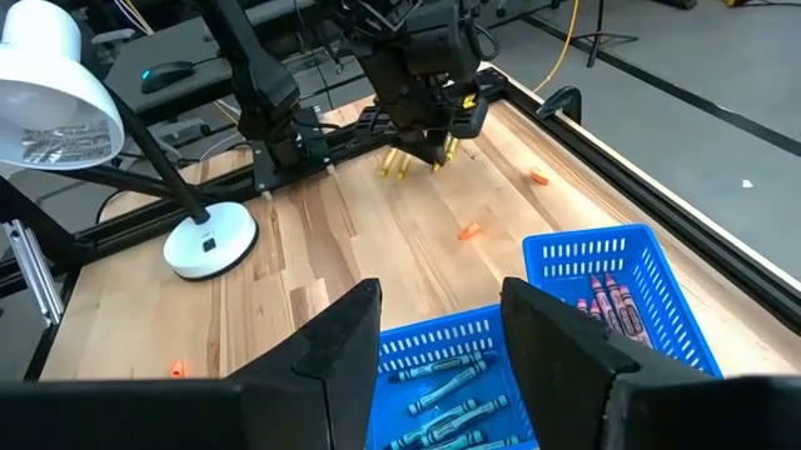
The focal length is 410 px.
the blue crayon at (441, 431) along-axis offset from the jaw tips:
156 millimeters.
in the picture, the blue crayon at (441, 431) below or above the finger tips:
Below.
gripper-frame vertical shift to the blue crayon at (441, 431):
Down: 223 millimeters.
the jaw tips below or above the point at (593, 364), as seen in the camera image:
Above.
